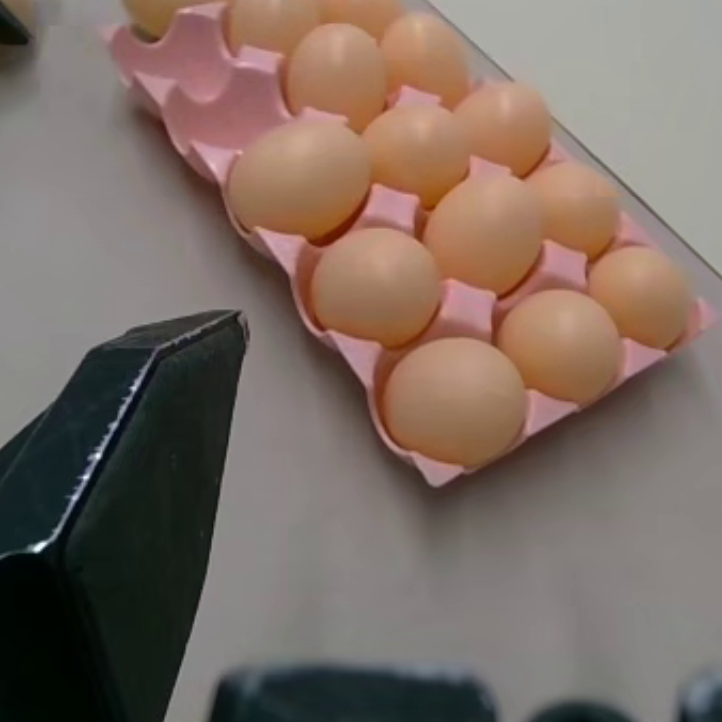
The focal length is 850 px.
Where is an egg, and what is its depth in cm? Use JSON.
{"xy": [451, 406], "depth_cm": 23.9}
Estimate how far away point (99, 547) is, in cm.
6.0
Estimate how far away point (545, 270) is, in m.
0.295
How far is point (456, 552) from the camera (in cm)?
25.3
